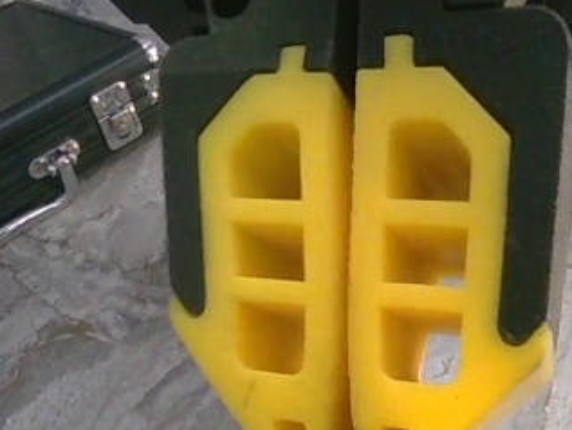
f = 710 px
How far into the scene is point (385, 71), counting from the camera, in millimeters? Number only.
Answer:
89
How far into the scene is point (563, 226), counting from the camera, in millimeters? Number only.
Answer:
90
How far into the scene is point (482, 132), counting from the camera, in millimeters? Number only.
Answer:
84
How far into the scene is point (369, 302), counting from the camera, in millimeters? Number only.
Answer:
91
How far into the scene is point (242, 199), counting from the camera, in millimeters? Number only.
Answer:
98
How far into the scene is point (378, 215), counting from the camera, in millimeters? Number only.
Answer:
90
